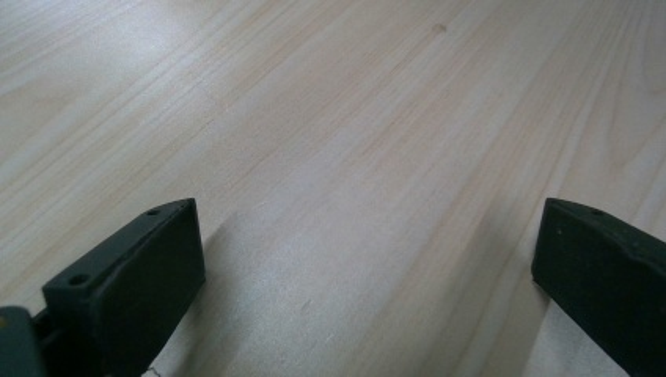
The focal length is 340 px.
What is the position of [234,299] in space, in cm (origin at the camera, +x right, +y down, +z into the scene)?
(-2.8, 3.1, 9.6)

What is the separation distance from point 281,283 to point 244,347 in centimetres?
1.9

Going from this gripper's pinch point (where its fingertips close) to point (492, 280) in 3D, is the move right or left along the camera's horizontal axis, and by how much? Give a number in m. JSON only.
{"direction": "right", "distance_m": 0.036}

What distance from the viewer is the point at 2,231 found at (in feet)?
0.349

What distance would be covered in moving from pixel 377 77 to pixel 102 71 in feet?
0.360

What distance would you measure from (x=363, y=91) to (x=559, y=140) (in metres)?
0.071

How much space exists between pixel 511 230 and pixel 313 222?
0.198 ft

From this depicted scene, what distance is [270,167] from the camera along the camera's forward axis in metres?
0.115

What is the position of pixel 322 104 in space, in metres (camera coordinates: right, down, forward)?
(-0.004, -0.031, 0.127)

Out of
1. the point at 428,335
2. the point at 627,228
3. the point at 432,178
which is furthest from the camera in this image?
the point at 432,178

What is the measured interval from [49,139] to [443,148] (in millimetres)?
140

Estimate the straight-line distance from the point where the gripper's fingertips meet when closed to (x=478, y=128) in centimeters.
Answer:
5.1

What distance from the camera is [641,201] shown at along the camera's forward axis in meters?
0.106

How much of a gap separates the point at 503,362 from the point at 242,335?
68 mm

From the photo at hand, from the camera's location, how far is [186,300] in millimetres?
78

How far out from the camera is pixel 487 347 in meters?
0.089

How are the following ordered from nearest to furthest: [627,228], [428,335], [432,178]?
[627,228] < [428,335] < [432,178]

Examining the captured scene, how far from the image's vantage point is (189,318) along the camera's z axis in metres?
0.094

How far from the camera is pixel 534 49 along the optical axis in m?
0.138

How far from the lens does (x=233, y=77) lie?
134 millimetres

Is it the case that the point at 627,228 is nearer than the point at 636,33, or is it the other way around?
the point at 627,228

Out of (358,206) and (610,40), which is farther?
(610,40)

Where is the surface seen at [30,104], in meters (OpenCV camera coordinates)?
(-0.115, -0.032, 0.129)

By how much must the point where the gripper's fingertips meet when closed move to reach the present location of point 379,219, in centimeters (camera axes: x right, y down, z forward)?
(0.5, 0.2, -0.8)

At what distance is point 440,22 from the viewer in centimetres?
14.6

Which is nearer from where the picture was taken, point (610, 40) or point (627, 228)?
point (627, 228)

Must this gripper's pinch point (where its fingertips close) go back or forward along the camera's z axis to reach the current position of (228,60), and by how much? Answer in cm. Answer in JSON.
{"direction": "forward", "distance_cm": 2.4}
